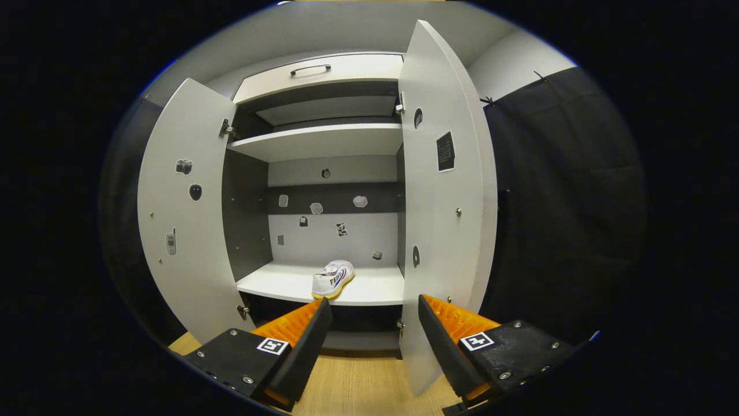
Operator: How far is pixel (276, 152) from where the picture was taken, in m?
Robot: 0.503 metres.
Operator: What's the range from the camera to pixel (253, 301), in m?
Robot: It's 0.470 metres away.
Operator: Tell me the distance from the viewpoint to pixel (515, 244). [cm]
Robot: Maybe 69.7 centimetres.
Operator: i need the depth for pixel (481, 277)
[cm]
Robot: About 11.4 centimetres from the camera.
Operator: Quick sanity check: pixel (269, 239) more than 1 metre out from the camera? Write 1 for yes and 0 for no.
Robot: 0
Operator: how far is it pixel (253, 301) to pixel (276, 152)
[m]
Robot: Approximately 0.575 metres.
